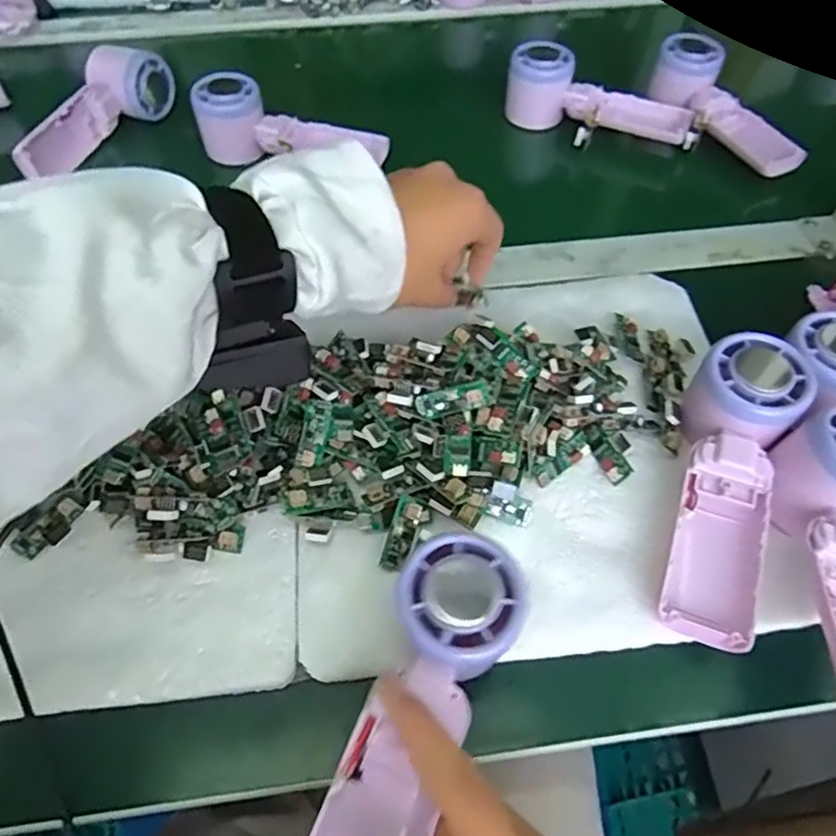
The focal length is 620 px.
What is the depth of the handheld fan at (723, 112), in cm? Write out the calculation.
Edge pixels: (659, 49), (805, 159)
Physical size ≈ 15.6 cm
Size in pixels = √((805 - 659)² + (159 - 49)²) = 183 px
Depth = focal length × physical size / size in pixels = 620 × 15.6 / 183 = 52.9 cm
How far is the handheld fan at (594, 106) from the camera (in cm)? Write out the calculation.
Edge pixels: (507, 75), (697, 136)
Physical size ≈ 17.5 cm
Size in pixels = √((697 - 507)² + (136 - 75)²) = 200 px
Depth = focal length × physical size / size in pixels = 620 × 17.5 / 200 = 54.2 cm
